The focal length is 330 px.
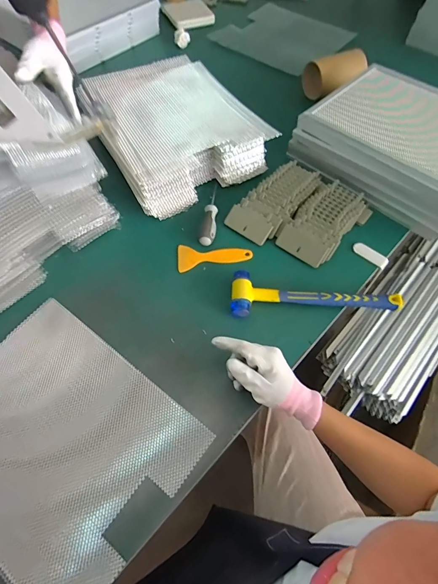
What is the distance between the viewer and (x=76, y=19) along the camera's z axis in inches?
41.18

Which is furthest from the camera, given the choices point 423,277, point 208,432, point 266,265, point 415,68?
point 415,68

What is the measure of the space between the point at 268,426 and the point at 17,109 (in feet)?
1.911

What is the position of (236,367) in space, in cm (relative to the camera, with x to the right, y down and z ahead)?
(2.1, 9.5, 41.5)

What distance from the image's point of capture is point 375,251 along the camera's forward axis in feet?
1.911

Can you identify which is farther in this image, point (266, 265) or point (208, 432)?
point (266, 265)

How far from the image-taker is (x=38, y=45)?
0.518 m

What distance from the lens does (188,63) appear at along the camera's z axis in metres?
0.757

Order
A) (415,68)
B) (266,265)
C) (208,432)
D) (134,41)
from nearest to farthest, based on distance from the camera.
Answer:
(208,432), (266,265), (134,41), (415,68)

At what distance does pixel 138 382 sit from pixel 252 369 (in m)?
0.167

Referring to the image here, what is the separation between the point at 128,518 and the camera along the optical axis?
386 mm

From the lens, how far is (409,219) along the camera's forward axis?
602 mm

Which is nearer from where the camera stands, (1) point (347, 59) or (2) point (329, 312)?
(2) point (329, 312)

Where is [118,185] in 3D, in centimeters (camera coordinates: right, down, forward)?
(-19.0, -20.2, 63.0)

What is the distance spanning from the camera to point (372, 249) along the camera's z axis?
58.7 centimetres

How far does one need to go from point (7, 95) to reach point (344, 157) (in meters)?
0.550

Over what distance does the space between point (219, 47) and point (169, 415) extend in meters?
0.999

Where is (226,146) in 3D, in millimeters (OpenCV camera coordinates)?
(14, -265, 604)

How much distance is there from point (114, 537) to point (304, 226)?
51.3 cm

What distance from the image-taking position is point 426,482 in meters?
0.380

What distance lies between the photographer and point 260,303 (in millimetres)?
524

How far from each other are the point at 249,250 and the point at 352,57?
57.9 cm

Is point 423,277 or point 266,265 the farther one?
point 423,277
